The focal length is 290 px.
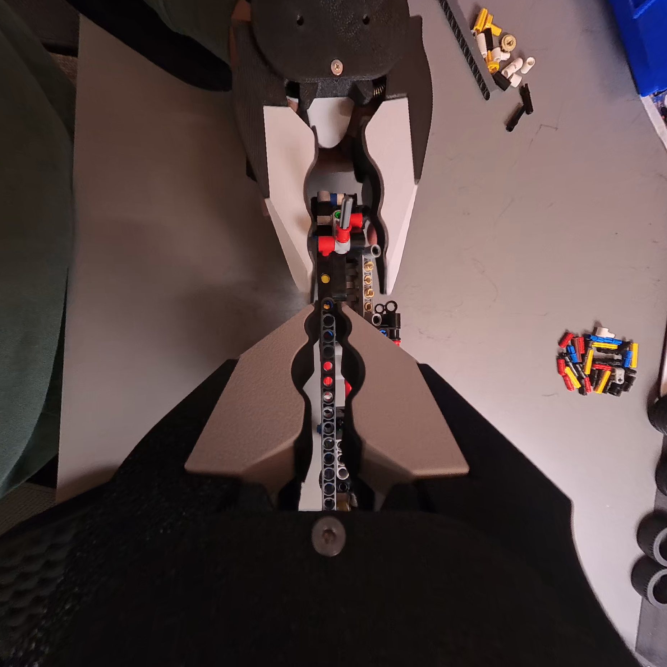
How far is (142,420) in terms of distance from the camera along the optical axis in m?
0.250

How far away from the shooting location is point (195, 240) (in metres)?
0.245

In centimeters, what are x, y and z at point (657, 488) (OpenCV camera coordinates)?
(32.5, 15.6, 29.4)

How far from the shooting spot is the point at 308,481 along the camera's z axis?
0.265 meters

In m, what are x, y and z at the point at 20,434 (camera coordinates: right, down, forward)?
(-0.237, 0.077, 0.217)

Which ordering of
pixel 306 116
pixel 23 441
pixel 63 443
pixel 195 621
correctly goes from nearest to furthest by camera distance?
pixel 195 621
pixel 306 116
pixel 23 441
pixel 63 443

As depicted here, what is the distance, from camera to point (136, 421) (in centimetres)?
25.0

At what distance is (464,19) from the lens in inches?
9.61

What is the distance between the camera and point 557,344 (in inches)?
10.90

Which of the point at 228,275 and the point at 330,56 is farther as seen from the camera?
the point at 228,275

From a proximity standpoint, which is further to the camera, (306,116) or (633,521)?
(633,521)

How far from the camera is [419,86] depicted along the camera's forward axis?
14.8cm

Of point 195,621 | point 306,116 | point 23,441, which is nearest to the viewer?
point 195,621

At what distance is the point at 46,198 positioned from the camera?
0.682 ft

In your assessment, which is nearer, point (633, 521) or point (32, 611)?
point (32, 611)

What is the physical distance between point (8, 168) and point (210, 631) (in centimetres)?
28.1

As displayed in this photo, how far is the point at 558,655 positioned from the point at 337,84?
0.652 ft

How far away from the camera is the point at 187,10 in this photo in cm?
18.4

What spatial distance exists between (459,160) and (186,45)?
0.781 feet

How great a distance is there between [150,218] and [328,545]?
278mm

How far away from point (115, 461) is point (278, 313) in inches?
7.52

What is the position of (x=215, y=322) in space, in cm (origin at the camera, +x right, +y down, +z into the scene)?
(-10.3, -1.0, 25.1)

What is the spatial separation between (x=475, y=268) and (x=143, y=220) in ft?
0.960
